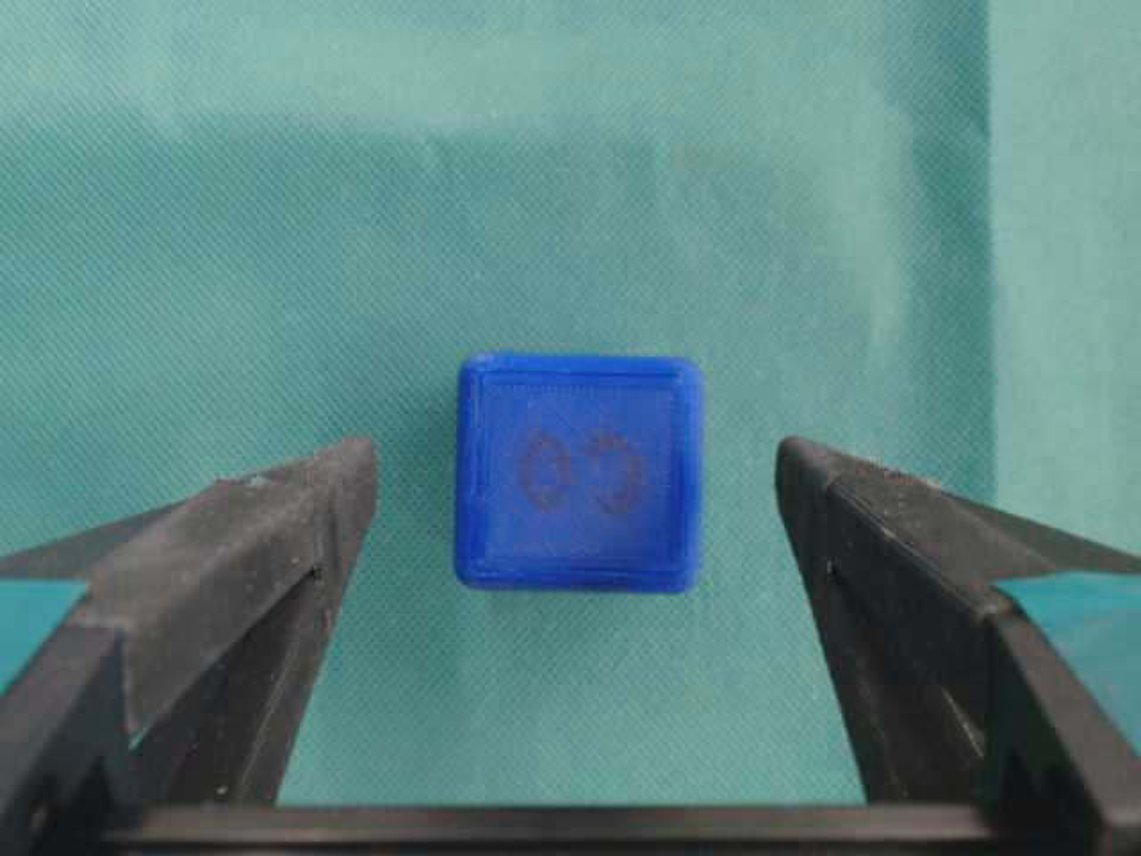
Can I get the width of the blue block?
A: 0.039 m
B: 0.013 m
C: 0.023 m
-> A
